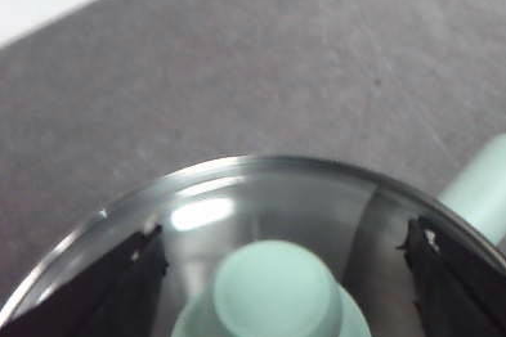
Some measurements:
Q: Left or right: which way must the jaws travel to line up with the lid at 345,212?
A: right
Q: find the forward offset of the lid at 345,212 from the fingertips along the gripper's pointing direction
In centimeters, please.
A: 8.0
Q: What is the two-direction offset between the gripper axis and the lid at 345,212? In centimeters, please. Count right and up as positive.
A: (2.0, -4.3)
